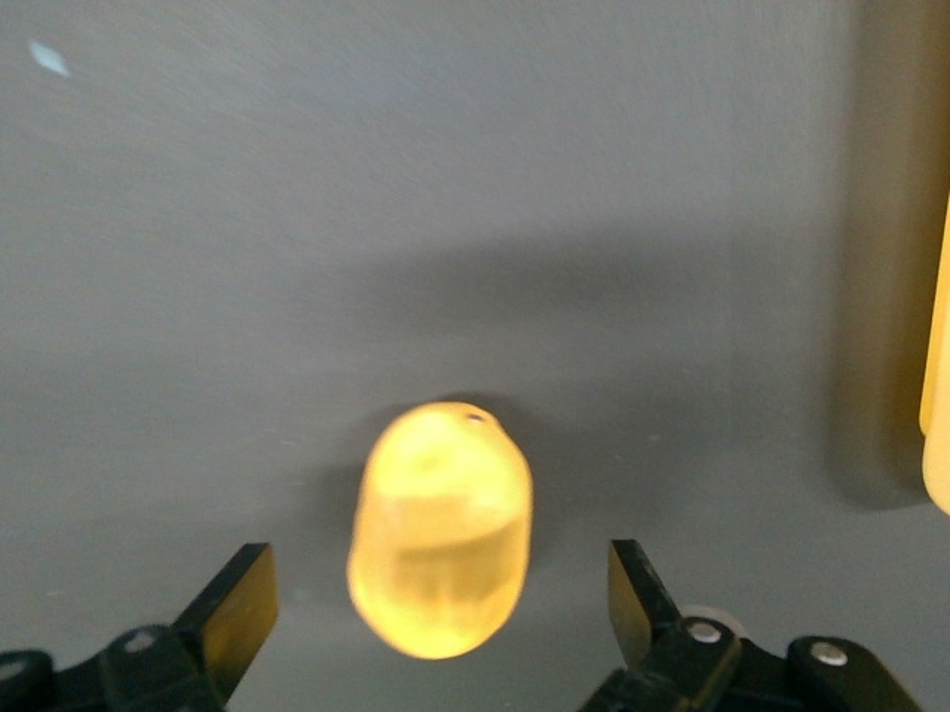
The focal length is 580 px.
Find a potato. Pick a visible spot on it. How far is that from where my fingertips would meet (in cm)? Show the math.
Where the fingertips would meet: pixel (443, 579), depth ≈ 16.4 cm
Potato: pixel (441, 528), depth ≈ 17.9 cm
Ahead = object depth − fingertip depth = 17.9 − 16.4 = 1.5 cm
Right of the fingertips ≈ -0.1 cm
Down from the fingertips ≈ -1.0 cm
Distance = √(ahead² + right² + down²) = √(1.5² + (-0.1)² + (-1.0)²) = 1.8 cm
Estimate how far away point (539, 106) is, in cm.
18.5
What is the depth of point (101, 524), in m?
0.216
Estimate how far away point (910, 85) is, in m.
0.195
